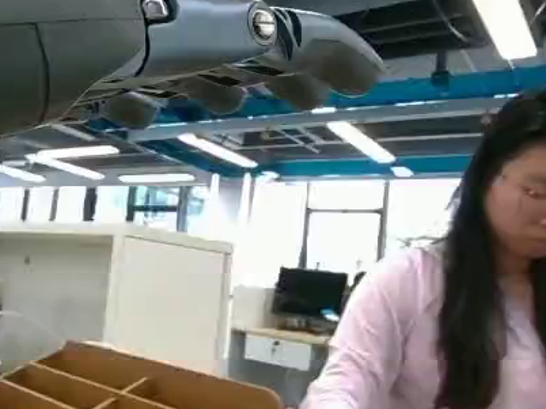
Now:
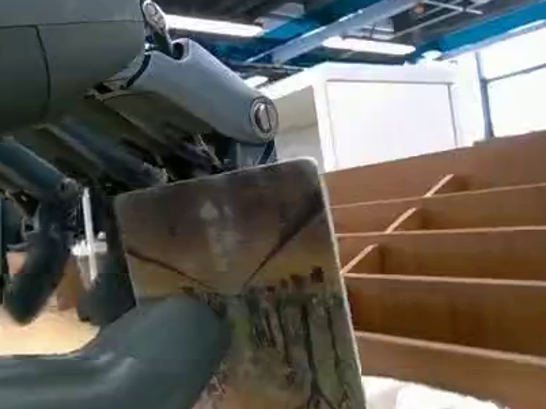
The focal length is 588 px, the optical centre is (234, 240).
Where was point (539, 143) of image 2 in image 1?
[193, 376]
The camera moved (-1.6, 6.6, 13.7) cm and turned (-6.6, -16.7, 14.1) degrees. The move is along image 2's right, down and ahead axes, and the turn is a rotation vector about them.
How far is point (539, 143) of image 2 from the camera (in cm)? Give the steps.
Same point in image 1: (193, 376)
Lens distortion: small
With the camera's turn undone = (193, 376) rotated by (6.6, 16.7, -14.1) degrees = (391, 294)
Shift in y = 294 - 143 = 151 px
Pixels from centre = 294 - 240 = 54 px
Depth = (focal length · move down - pixels from centre · move ahead) / shift = (588 · 6.6 - 54 · 13.7) / 151 = (3880.8 - 739.8) / 151 = 3141 / 151 = 20.8 cm
